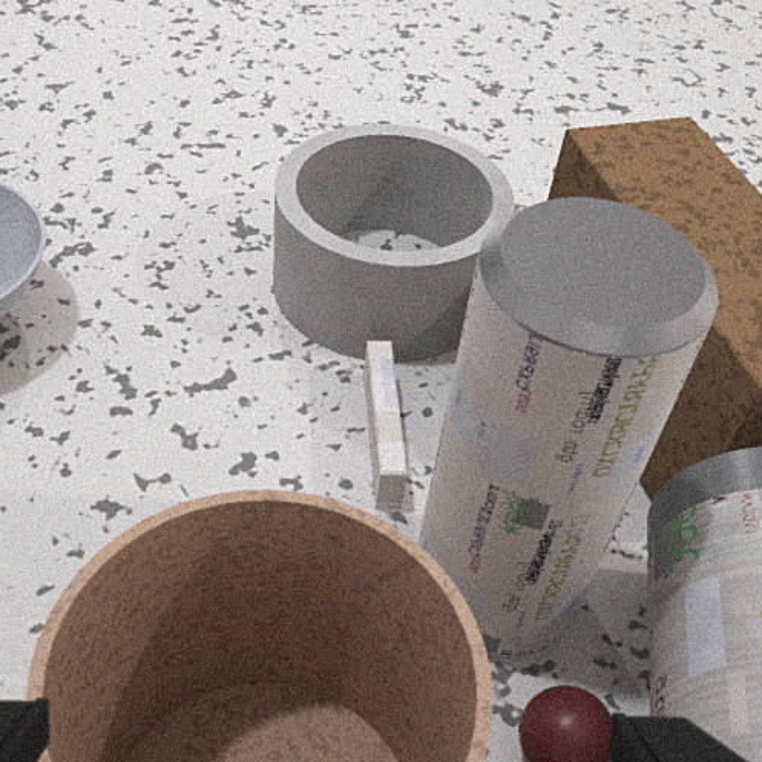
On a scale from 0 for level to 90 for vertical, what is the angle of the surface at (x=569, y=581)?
90°
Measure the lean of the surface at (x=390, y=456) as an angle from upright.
89°
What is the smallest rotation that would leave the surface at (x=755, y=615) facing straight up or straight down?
32°
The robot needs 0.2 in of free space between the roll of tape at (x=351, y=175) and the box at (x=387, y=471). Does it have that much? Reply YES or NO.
YES
